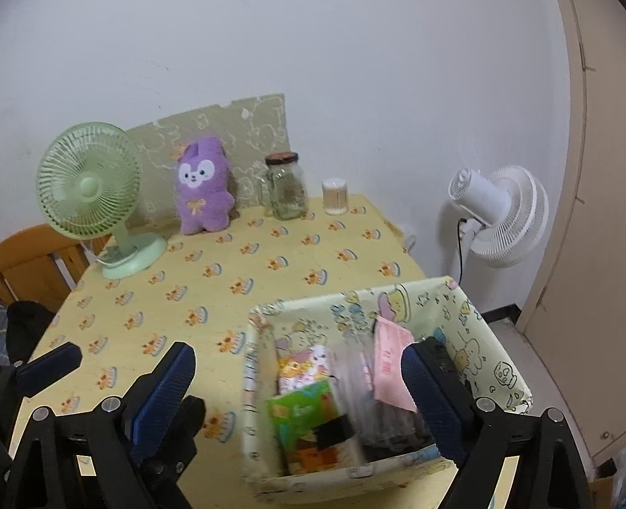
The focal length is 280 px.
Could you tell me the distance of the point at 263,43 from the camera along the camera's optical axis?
507 mm

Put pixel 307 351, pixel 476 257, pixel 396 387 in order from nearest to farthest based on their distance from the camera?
pixel 396 387 → pixel 307 351 → pixel 476 257

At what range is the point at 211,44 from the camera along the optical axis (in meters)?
0.48

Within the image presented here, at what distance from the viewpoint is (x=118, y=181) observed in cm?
39.4

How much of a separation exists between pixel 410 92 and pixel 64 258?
115.5 cm

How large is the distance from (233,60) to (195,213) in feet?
1.24

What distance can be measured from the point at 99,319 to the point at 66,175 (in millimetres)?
262

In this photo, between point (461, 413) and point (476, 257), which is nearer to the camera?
point (461, 413)

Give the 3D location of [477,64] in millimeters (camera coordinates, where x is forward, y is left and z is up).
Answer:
(566, -484, 556)

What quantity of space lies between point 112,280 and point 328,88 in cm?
65.5

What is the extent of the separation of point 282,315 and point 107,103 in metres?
0.71

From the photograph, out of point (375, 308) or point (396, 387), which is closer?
point (396, 387)

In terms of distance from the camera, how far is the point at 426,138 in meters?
0.68

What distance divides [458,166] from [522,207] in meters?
0.26

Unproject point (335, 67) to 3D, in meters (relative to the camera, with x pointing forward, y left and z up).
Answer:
(0.562, -0.060, 0.450)

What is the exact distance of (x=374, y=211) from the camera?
0.62 m

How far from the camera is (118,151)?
375 mm

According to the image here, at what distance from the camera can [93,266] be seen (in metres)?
0.54

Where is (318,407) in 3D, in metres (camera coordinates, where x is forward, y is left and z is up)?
(0.171, -0.005, -0.104)

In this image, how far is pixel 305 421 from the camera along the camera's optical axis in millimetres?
168

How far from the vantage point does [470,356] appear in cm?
20.4

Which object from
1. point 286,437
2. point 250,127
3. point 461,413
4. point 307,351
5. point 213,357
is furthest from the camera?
point 250,127

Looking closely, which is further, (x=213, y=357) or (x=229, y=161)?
(x=229, y=161)
